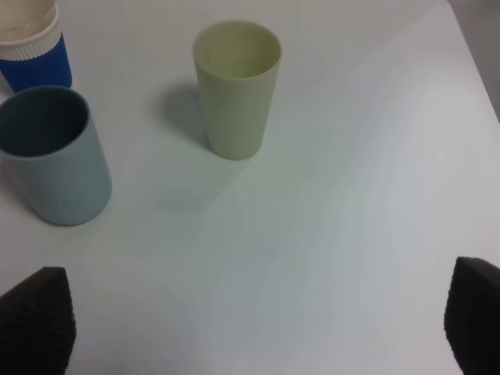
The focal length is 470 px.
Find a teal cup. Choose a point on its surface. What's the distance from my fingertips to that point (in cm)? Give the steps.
Where the fingertips would meet: pixel (266, 310), depth: about 12.0 cm
Teal cup: pixel (55, 156), depth: about 31.8 cm
Forward = object depth - fingertip depth = 31.8 - 12.0 = 19.8 cm
Right of the fingertips: about -13.4 cm
Down from the fingertips: about -5.3 cm
Distance = sqrt(forward^2 + right^2 + down^2) = sqrt(19.8^2 + (-13.4)^2 + (-5.3)^2) = 24.5 cm
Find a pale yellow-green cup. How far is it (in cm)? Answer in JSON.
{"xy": [236, 89], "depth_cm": 35.9}
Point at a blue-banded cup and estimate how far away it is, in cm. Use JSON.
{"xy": [31, 47], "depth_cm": 41.3}
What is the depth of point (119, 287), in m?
0.363
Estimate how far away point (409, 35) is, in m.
0.577
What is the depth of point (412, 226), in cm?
40.7
